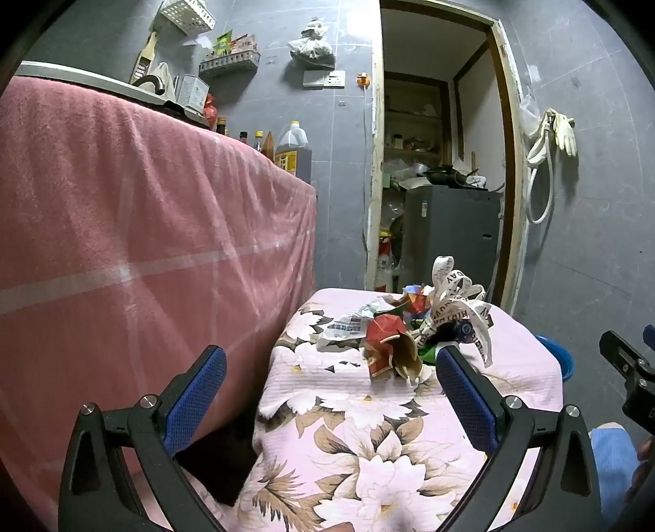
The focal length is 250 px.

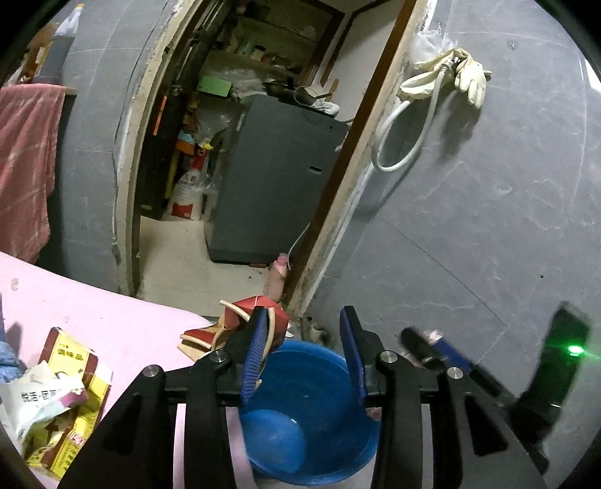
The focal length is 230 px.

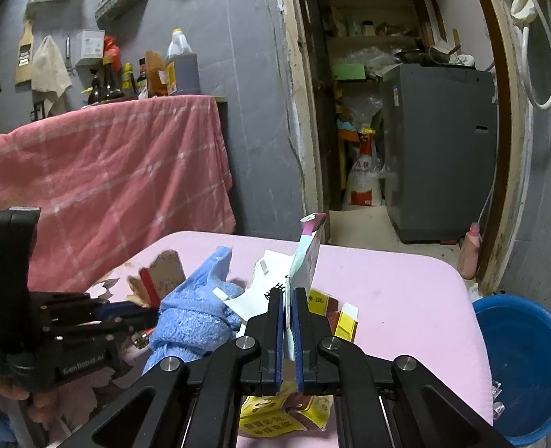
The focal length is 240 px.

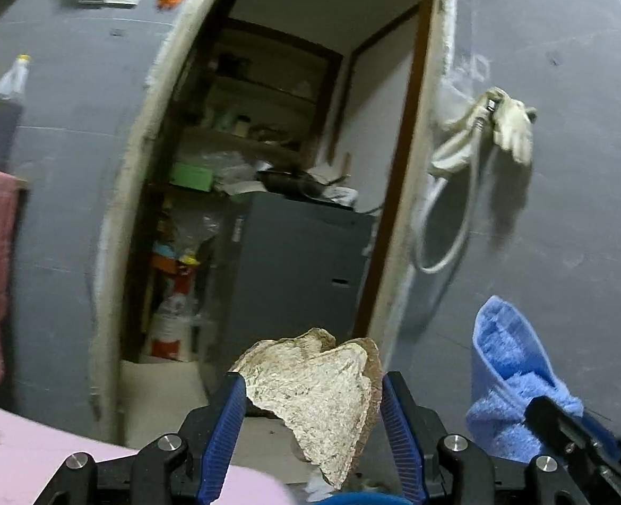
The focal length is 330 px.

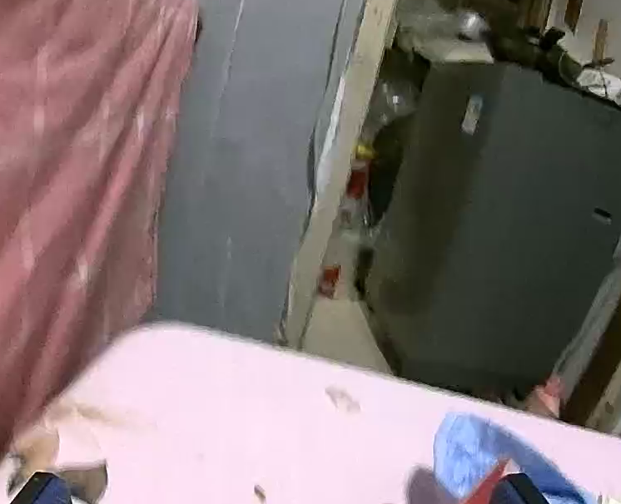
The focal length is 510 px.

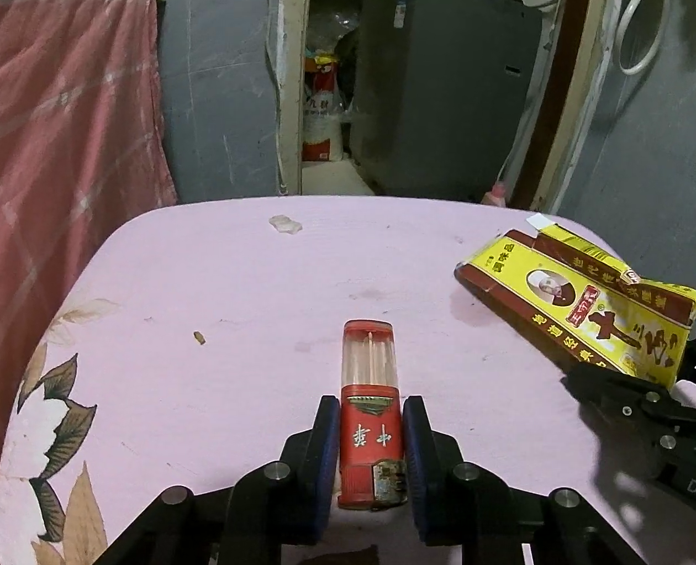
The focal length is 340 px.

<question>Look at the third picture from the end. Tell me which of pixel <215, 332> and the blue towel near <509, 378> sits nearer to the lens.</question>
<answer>Out of pixel <215, 332> and the blue towel near <509, 378>, closest to the camera is the blue towel near <509, 378>.</answer>
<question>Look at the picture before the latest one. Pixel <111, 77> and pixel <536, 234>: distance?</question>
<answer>Pixel <111, 77> and pixel <536, 234> are 109.6 cm apart.</answer>
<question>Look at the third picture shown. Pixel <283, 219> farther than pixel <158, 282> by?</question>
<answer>Pixel <283, 219> is farther from the camera than pixel <158, 282> by 60.6 cm.</answer>
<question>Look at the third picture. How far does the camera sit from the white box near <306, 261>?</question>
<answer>Looking through the camera, the white box near <306, 261> is about 13.7 cm away.</answer>
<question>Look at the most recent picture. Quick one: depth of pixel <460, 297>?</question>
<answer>Pixel <460, 297> lies at roughly 18.4 cm from the camera.</answer>
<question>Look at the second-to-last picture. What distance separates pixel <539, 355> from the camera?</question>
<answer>The z-distance from the camera to pixel <539, 355> is 128.5 cm.</answer>
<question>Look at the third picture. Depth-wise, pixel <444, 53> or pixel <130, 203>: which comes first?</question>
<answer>Looking at pixel <444, 53> and pixel <130, 203>, the camera sits closer to pixel <130, 203>.</answer>
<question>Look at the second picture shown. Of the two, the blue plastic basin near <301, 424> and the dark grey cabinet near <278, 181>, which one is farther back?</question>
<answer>Ranking the blue plastic basin near <301, 424> and the dark grey cabinet near <278, 181> by depth, the farther comes out as the dark grey cabinet.</answer>
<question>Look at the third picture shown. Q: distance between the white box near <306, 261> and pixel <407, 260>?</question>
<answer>The Euclidean distance from the white box near <306, 261> to pixel <407, 260> measures 17.5 cm.</answer>
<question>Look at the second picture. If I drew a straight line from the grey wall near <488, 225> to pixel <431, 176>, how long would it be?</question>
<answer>A straight line from the grey wall near <488, 225> to pixel <431, 176> would be 24.6 cm long.</answer>
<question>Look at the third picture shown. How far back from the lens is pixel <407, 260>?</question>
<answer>Seen from the camera, pixel <407, 260> lies at a depth of 24.7 cm.</answer>
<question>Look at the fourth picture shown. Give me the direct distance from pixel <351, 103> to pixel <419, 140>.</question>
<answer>As the crow flies, pixel <351, 103> to pixel <419, 140> is 111.3 cm.</answer>
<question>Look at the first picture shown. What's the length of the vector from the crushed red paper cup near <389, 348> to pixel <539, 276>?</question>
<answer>From the crushed red paper cup near <389, 348> to pixel <539, 276> it is 112.9 cm.</answer>
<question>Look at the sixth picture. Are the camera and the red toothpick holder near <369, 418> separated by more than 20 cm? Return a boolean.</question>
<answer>False</answer>
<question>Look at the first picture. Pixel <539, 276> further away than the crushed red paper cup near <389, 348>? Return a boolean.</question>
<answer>True</answer>
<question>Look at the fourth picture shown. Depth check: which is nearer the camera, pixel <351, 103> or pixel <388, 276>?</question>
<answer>For pixel <351, 103> versus pixel <388, 276>, closer to the camera is pixel <388, 276>.</answer>
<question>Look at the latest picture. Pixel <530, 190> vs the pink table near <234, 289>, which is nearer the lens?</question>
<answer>Of the pink table near <234, 289> and pixel <530, 190>, the one nearer the lens is the pink table near <234, 289>.</answer>
